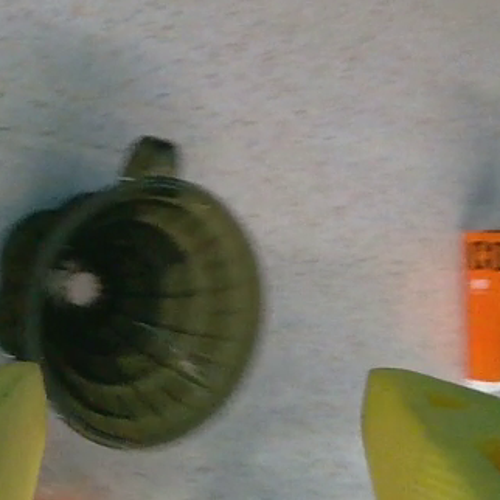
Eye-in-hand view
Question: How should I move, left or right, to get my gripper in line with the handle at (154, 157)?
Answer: left

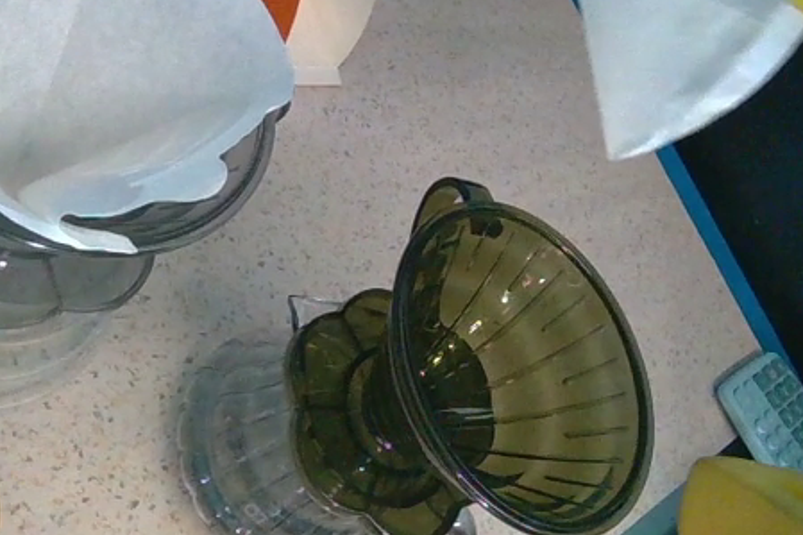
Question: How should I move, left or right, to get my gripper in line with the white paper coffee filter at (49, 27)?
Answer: left

